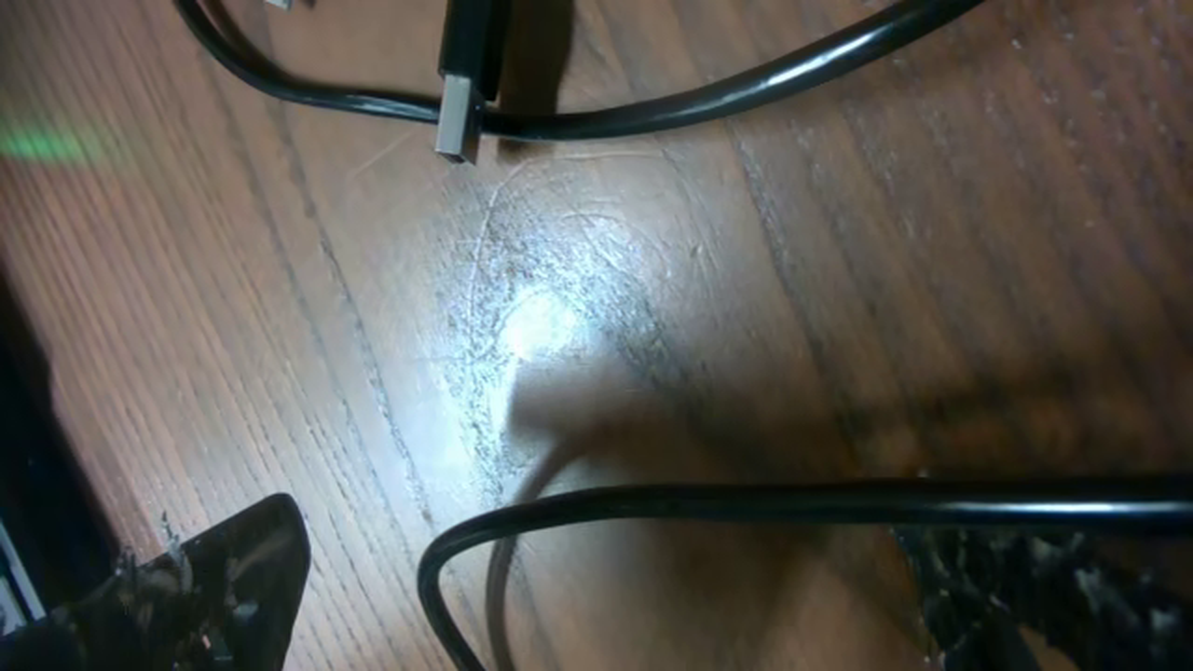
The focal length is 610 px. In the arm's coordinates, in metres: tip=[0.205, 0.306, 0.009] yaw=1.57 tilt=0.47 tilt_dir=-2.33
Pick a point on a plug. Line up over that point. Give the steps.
Plug: pixel (470, 49)
Going straight down, the gripper lands at: (626, 510)
Error right in the picture ≈ -0.023 m
Error up in the picture ≈ 0.080 m
Picture right, in the arm's axes = (cos(yaw), sin(yaw)) = (cos(1.57), sin(1.57)) = (0.001, 1.000)
Picture up, in the arm's axes = (-sin(yaw), cos(yaw)) = (-1.000, 0.001)
Move = error right × picture right + error up × picture up = -0.023 × (0.001, 1.000) + 0.080 × (-1.000, 0.001) = (-0.080, -0.023) m
Target = tip + move = (0.205, 0.306) + (-0.080, -0.023) = (0.125, 0.283) m
Distance to move = √((-0.080)² + (-0.023)²) = 0.083 m
Lined up to begin with (within 0.02 m)? 0.083 ≥ 0.02, so no
